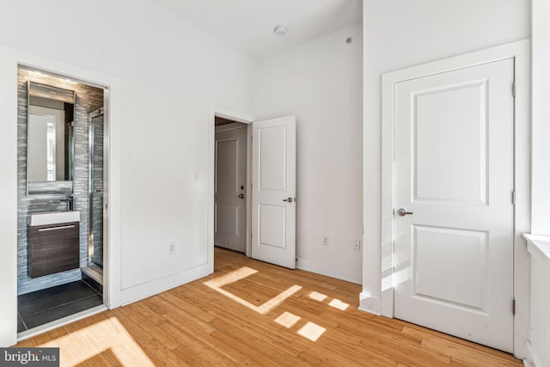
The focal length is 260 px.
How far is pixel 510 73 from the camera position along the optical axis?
1.83 m

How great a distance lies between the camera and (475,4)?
1950 millimetres

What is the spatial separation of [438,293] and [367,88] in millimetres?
1849

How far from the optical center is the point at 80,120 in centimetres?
319

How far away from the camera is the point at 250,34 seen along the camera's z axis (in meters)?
3.31

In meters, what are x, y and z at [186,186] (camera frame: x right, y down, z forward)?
(-1.03, 0.04, 3.06)

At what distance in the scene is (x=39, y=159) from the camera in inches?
113

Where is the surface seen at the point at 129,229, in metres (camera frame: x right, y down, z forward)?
(-1.42, 0.44, 2.55)

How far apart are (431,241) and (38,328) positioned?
125 inches

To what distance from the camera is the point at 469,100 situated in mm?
1960

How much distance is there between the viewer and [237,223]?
14.5 ft

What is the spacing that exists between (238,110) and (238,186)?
4.24 feet

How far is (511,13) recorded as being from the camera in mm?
1833

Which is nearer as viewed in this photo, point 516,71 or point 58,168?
point 516,71

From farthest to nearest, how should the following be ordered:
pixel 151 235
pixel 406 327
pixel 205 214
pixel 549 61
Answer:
1. pixel 205 214
2. pixel 151 235
3. pixel 406 327
4. pixel 549 61

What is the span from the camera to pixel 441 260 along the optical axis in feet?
6.77

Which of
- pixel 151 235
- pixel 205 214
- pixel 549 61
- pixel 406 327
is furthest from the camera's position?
pixel 205 214

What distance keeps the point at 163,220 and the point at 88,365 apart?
4.58 ft

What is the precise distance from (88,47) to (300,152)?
2.48m

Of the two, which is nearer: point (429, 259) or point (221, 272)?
point (429, 259)

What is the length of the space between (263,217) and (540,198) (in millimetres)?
2854

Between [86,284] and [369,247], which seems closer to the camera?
[369,247]

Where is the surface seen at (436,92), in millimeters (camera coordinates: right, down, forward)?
(1293, -727, 2088)
